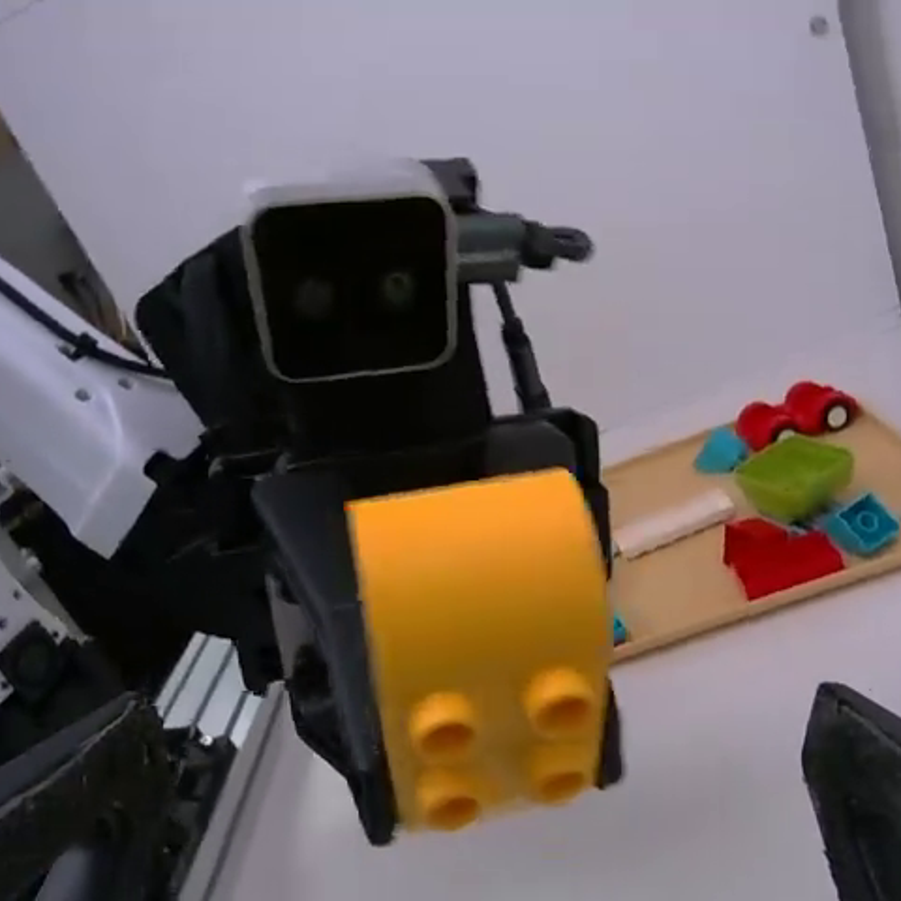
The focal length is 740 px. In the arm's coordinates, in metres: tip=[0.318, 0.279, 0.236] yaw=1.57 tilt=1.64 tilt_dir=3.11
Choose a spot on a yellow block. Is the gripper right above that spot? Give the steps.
Yellow block: at (481, 573)
Going straight down, the gripper lands at: (486, 729)
Error right in the picture ≈ 0.006 m
Error up in the picture ≈ 0.006 m
Picture right, in the arm's axes = (cos(yaw), sin(yaw)) = (cos(1.57), sin(1.57)) = (0.001, 1.000)
Picture up, in the arm's axes = (-sin(yaw), cos(yaw)) = (-1.000, 0.001)
Move = error right * picture right + error up * picture up = 0.006 * (0.001, 1.000) + 0.006 * (-1.000, 0.001) = (-0.006, 0.006) m
New position = tip + move = (0.318, 0.279) + (-0.006, 0.006) = (0.312, 0.285) m
Length of the move = sqrt((-0.006)^2 + 0.006^2) = 0.008 m
Lined up (within 0.02 m)? 0.008 < 0.02, so yes
